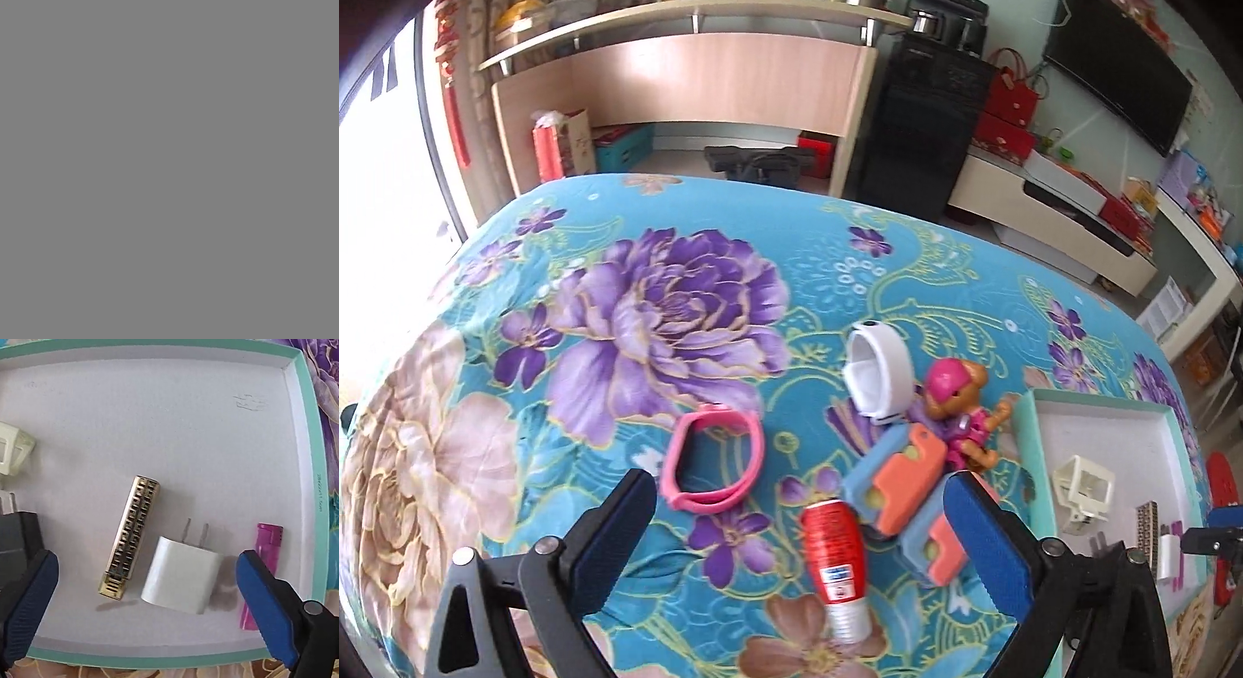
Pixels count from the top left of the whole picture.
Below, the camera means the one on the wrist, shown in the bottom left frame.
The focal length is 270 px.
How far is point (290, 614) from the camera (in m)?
0.066
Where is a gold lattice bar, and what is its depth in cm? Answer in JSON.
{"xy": [135, 532], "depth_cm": 16.6}
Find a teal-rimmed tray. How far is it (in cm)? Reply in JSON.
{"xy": [309, 426], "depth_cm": 17.7}
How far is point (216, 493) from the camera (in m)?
0.189
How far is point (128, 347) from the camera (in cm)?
18.9
